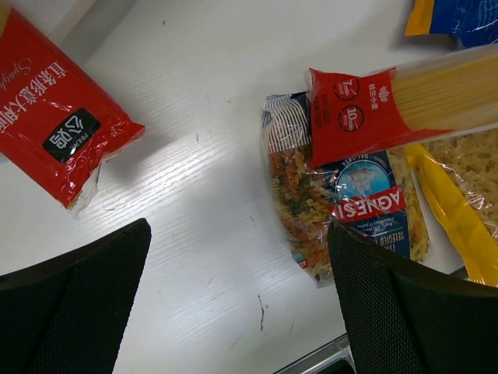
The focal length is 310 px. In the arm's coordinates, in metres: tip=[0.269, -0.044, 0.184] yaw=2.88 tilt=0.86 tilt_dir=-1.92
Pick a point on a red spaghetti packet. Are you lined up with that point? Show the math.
Red spaghetti packet: at (61, 124)
Where the gripper would land if it went straight down: (226, 201)
Gap right in the picture ≈ -0.120 m
Gap up in the picture ≈ 0.060 m
Picture right, in the arm's axes = (cos(yaw), sin(yaw)) = (cos(2.88), sin(2.88)) = (-0.966, 0.259)
Picture up, in the arm's axes = (-sin(yaw), cos(yaw)) = (-0.259, -0.966)
Move = gap right × picture right + gap up × picture up = -0.120 × (-0.966, 0.259) + 0.060 × (-0.259, -0.966) = (0.100, -0.089) m
New position = tip + move = (0.269, -0.044) + (0.100, -0.089) = (0.369, -0.133) m
Length of the move = √(0.100² + (-0.089)²) = 0.134 m
Lined up (within 0.02 m)? 0.134 ≥ 0.02, so no
